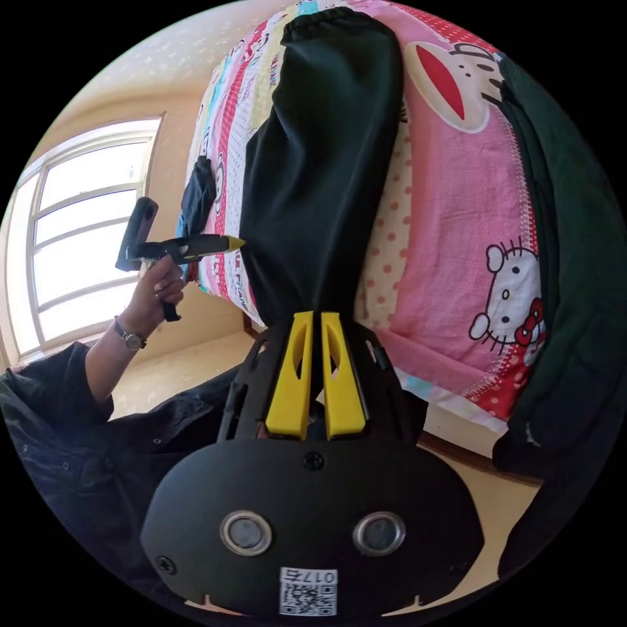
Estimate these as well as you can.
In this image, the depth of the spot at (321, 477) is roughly 4.0 cm.
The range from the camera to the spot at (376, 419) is 6.0 cm.
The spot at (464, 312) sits 11.9 cm from the camera.
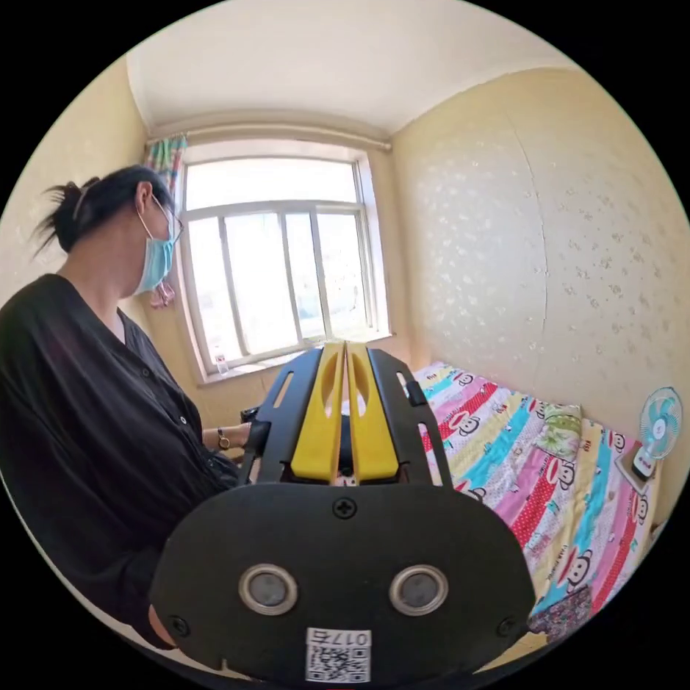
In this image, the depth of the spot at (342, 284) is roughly 215.4 cm.
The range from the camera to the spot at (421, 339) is 223.2 cm.
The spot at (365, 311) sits 232.0 cm from the camera.
